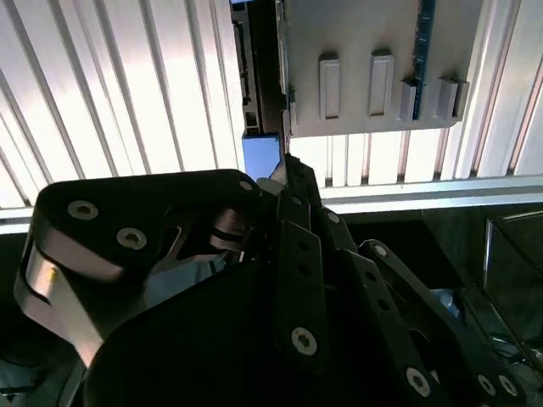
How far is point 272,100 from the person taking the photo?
0.178 meters

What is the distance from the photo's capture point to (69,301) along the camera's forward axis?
0.233 feet

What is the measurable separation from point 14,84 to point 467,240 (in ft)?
5.008

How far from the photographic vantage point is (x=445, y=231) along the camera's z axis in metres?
1.364

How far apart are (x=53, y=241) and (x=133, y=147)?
1.035ft

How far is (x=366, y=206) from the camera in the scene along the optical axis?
390mm

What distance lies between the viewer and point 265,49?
16.5 centimetres

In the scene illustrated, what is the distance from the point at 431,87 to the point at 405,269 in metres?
0.258

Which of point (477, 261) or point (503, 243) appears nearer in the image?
point (503, 243)

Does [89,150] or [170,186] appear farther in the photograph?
[89,150]

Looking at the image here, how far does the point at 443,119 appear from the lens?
310 mm

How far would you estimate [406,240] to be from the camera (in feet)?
4.091

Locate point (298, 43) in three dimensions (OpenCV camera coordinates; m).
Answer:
(0.024, -0.139, 0.295)

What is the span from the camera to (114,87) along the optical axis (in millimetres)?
328

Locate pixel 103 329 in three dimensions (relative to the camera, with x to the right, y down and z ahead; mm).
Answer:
(-33, 25, 66)

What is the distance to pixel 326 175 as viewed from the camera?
14.74 inches

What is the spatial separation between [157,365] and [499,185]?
0.422 meters

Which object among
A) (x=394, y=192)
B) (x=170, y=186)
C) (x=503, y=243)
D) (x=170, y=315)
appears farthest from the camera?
(x=503, y=243)

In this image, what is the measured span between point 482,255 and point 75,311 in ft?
4.780

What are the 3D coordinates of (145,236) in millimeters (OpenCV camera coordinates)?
(-29, 8, 76)

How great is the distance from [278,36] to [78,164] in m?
0.307

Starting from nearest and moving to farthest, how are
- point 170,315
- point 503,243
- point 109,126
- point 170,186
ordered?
point 170,315 → point 170,186 → point 109,126 → point 503,243

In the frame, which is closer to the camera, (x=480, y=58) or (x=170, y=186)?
(x=170, y=186)
